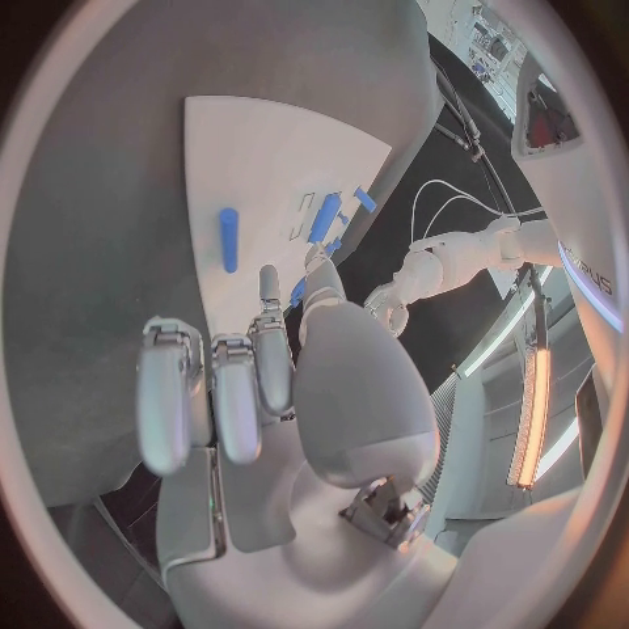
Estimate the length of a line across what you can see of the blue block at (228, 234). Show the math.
Physical span ≈ 4.6 cm
Opposite edges: (228, 207), (228, 271)
Apparent span = 271 - 207 = 64 px
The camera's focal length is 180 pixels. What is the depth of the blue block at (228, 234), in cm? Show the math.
Distance from the camera = focal length × physical span / apparent span = 180 × 4.6 / 64 = 12.9 cm
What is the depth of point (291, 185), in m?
0.156
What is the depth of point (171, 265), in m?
0.108
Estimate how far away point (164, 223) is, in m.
0.084
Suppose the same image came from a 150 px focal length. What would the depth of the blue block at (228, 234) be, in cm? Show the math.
Distance from the camera = focal length × physical span / apparent span = 150 × 4.6 / 64 = 10.8 cm
